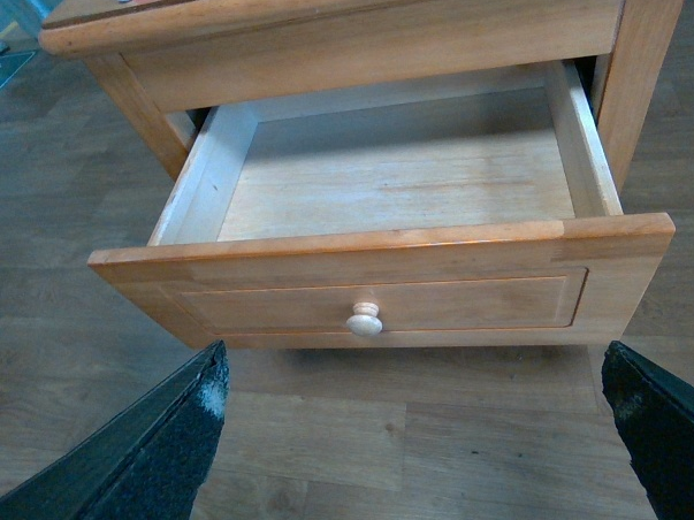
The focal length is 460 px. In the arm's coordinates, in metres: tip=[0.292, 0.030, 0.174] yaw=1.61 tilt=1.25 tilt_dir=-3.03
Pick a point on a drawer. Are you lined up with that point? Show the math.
Drawer: at (381, 241)
Spot straight below the gripper: below the image
Error right in the image ≈ -0.026 m
Error up in the image ≈ 0.134 m
Image right, in the arm's axes = (cos(yaw), sin(yaw)) = (cos(1.61), sin(1.61)) = (-0.039, 0.999)
Image up, in the arm's axes = (-sin(yaw), cos(yaw)) = (-0.999, -0.039)
Move = error right · image right + error up · image up = -0.026 · (-0.039, 0.999) + 0.134 · (-0.999, -0.039) = (-0.133, -0.031) m
Goal = tip + move = (0.292, 0.030) + (-0.133, -0.031) = (0.159, -0.001) m
Distance to move = √((-0.133)² + (-0.031)²) = 0.137 m
Lined up (within 0.02 m)? 0.137 ≥ 0.02, so no
